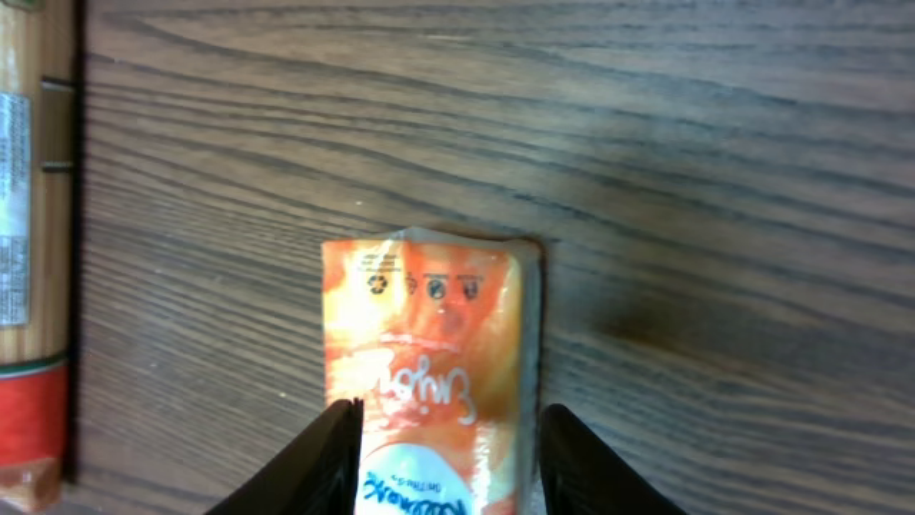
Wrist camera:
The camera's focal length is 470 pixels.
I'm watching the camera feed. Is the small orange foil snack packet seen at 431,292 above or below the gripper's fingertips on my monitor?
above
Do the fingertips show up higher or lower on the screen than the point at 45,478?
higher
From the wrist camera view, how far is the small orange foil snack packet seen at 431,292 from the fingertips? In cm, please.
2.9 centimetres
